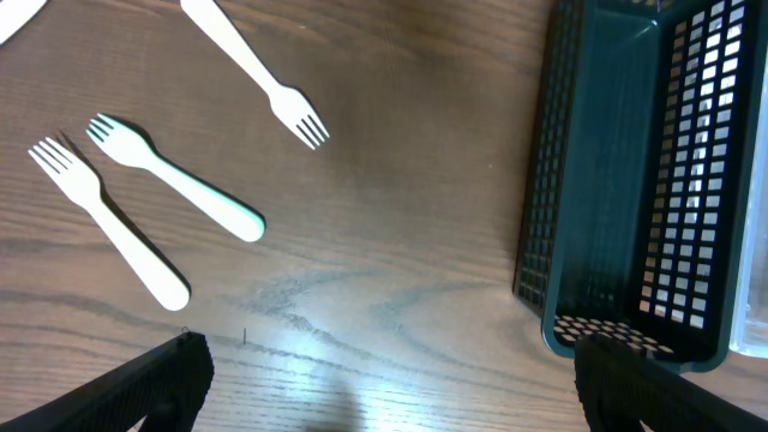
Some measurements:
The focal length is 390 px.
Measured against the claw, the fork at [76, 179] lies left.
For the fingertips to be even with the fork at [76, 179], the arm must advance 21.1 cm.
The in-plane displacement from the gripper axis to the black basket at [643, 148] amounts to 22.5 cm to the right and 2.3 cm down.
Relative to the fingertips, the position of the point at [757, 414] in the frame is lower.
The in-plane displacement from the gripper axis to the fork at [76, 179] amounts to 24.2 cm to the left and 3.4 cm down.
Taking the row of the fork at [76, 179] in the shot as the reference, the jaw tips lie below it.
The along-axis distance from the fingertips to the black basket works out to 26.1 cm.
